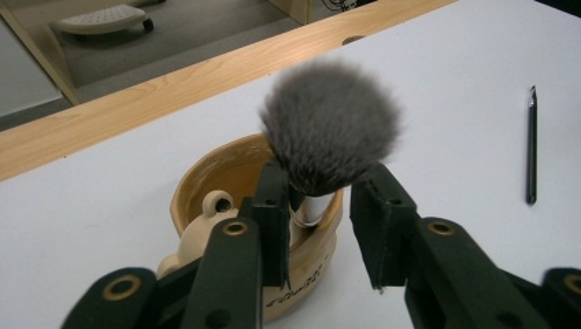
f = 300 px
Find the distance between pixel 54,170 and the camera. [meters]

0.24 meters or so.

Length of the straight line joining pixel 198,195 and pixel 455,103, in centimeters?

approx 26 centimeters

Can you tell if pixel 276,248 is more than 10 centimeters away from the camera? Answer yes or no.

no

